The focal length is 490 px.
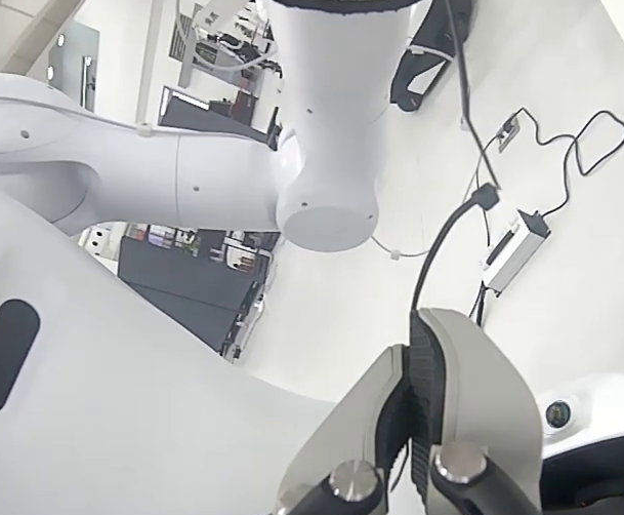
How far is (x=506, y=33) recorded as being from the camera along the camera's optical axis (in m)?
2.174

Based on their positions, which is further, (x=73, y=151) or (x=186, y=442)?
(x=73, y=151)

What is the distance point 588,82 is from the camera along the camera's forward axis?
153.5 centimetres

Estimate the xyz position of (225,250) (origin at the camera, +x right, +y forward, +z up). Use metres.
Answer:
(-0.688, 4.643, 0.059)

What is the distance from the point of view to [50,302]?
33.0 centimetres

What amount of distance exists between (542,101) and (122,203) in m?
1.675

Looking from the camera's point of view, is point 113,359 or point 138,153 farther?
point 138,153

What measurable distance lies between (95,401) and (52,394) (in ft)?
0.082

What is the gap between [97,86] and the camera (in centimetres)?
608.1

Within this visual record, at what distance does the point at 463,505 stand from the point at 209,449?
31.5 centimetres

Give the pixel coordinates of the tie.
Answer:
(433, 251)

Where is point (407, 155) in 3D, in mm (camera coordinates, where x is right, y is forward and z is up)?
(563, 2744, 557)

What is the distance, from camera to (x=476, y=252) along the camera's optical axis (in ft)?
5.792

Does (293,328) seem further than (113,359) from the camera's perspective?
Yes

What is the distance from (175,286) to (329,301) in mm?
1782

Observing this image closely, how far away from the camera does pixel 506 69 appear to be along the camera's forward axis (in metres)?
2.062

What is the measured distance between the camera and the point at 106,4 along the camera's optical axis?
6116 millimetres

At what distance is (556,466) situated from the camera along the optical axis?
0.707 meters
